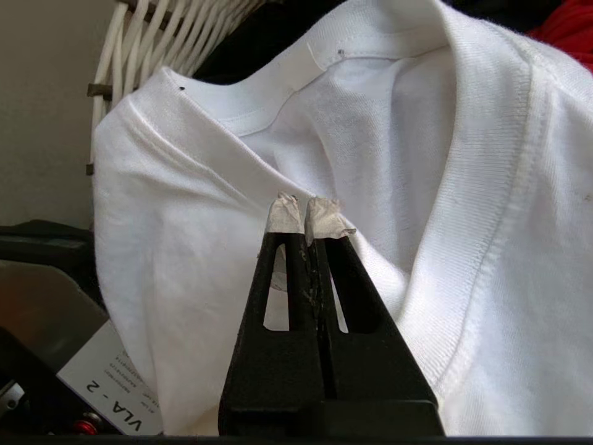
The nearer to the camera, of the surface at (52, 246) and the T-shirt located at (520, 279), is the T-shirt located at (520, 279).
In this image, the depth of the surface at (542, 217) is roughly 14.4 cm.
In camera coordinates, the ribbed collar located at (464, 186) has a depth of 14.6 cm.
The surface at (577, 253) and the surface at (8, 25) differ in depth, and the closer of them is the surface at (577, 253).
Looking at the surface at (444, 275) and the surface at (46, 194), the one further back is the surface at (46, 194).
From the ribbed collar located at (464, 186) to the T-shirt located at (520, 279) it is 3.8 cm.
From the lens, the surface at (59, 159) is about 54.3 cm away.
